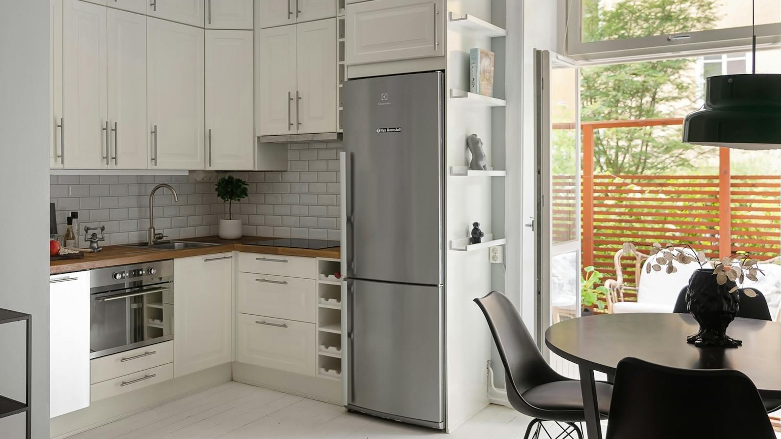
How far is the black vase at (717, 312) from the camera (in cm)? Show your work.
Endpoints: (719, 265), (720, 347)
Real size ≈ 27.9 cm
Size in pixels = √((720 - 719)² + (347 - 265)²) = 82 px
Focal length ≈ 730 px
Depth = focal length · real size / size in pixels = 730 · 27.9 / 82 = 248.4 cm
